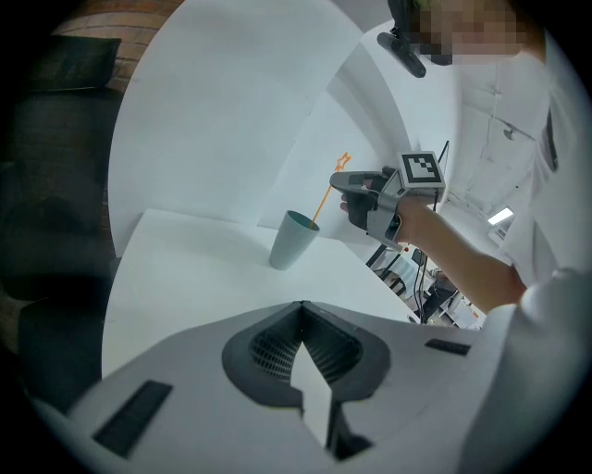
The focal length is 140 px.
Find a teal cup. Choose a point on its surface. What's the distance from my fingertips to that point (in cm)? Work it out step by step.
Where the fingertips would meet: at (305, 301), depth ~ 11.0 cm
Teal cup: at (294, 239), depth ~ 27.3 cm
Forward = object depth - fingertip depth = 27.3 - 11.0 = 16.3 cm
Right of the fingertips ~ -1.1 cm
Down from the fingertips ~ -4.8 cm
Distance = sqrt(forward**2 + right**2 + down**2) = sqrt(16.3**2 + (-1.1)**2 + (-4.8)**2) = 17.0 cm
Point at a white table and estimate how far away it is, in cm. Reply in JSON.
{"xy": [185, 268], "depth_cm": 19.1}
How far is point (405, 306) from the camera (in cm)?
45.0
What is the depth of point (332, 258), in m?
0.502
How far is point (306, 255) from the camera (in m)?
0.427
